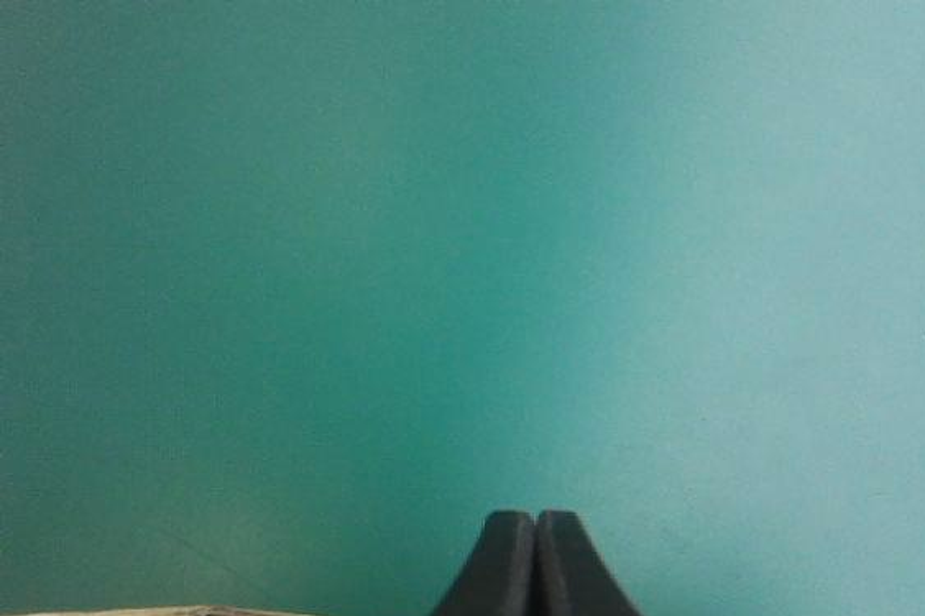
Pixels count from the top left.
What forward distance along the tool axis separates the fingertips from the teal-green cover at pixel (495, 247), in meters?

0.266 meters.

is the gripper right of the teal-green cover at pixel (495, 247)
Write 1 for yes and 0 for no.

1

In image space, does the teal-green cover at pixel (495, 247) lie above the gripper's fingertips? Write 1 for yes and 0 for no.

1.

